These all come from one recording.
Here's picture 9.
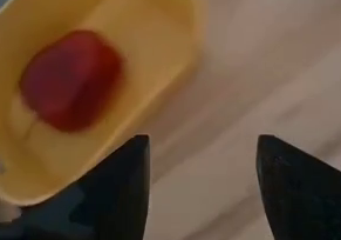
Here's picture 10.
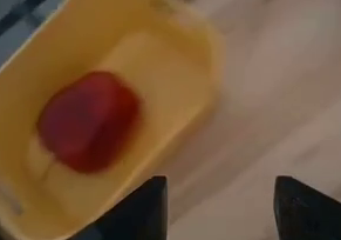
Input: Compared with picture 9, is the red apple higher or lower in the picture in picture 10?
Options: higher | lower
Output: lower
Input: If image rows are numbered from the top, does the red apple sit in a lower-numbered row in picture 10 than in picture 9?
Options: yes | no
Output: no
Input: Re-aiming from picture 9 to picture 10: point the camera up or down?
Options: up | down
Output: up
